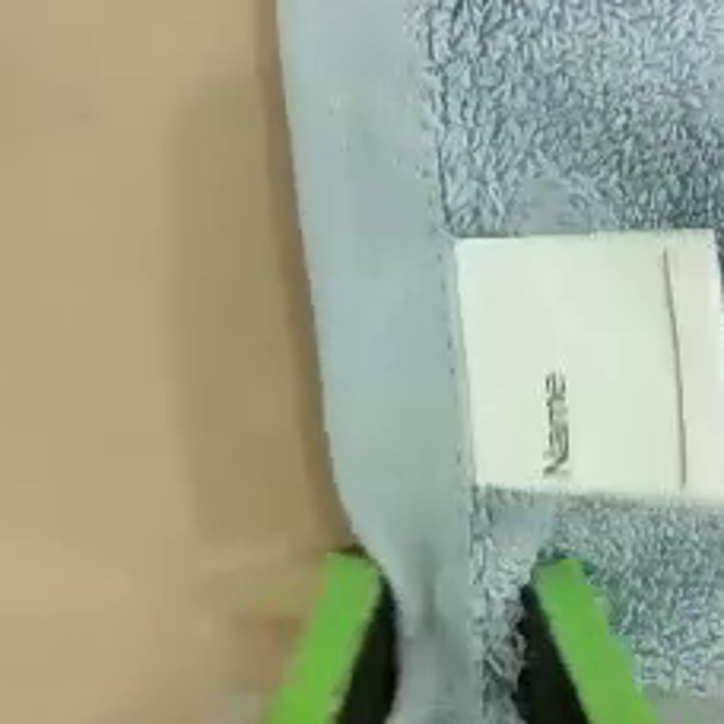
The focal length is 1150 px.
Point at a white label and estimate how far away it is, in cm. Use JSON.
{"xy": [598, 363], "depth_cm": 13.8}
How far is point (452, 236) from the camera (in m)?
0.138
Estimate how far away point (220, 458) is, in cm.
14.5
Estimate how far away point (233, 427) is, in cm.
14.4
